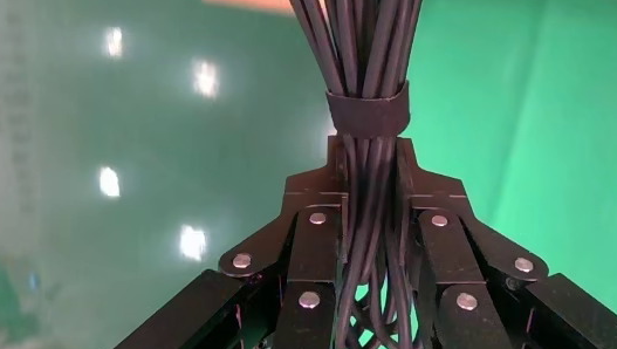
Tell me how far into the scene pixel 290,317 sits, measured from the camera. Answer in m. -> approximately 0.092 m
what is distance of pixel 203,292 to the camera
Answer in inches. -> approximately 4.0 in
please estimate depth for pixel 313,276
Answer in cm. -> approximately 10.3 cm
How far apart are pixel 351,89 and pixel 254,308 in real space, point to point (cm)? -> approximately 6.2 cm
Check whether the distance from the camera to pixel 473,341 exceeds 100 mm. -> no
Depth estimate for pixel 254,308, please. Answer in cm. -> approximately 10.7 cm
